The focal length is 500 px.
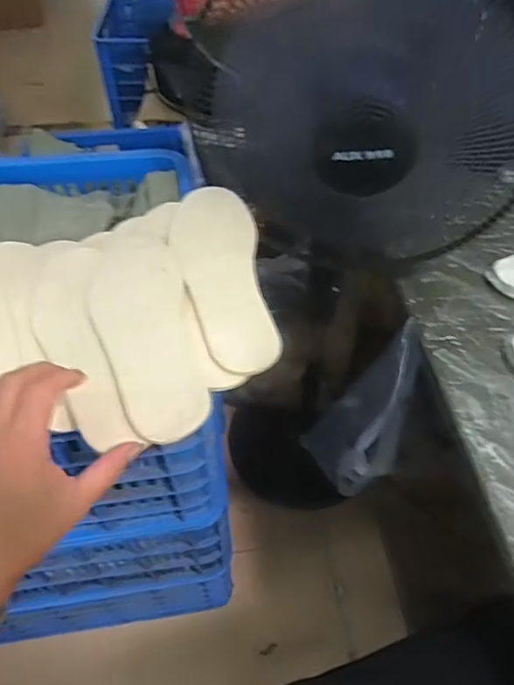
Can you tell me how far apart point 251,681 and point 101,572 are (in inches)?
18.61

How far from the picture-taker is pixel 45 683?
3.250ft

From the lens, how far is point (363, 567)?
3.694 ft

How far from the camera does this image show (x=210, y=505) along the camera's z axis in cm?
65.3

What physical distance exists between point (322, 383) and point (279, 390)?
4.09 inches

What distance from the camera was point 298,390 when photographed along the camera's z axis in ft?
3.797

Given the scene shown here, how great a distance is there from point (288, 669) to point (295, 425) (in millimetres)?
521

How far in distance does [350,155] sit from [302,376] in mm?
647

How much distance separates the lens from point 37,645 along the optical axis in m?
1.010

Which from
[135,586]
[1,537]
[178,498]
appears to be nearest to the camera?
[1,537]

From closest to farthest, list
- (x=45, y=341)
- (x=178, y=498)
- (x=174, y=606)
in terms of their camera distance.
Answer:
(x=45, y=341)
(x=178, y=498)
(x=174, y=606)

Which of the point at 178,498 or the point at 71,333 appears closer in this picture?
the point at 71,333

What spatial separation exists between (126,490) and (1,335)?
0.223m

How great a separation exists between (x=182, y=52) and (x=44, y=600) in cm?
118.8

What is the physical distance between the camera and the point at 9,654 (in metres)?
0.996

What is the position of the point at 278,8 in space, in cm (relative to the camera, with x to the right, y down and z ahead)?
(3.7, -58.4, 87.4)

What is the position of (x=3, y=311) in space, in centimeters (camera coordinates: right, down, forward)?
(-24.6, -3.0, 48.7)

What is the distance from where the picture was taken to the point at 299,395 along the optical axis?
1.168 metres

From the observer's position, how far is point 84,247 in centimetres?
56.2

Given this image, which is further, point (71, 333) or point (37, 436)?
point (71, 333)

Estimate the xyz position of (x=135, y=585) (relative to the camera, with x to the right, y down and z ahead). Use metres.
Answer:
(-0.217, 0.433, 0.890)

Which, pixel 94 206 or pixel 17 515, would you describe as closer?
pixel 17 515

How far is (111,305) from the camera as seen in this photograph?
485 millimetres
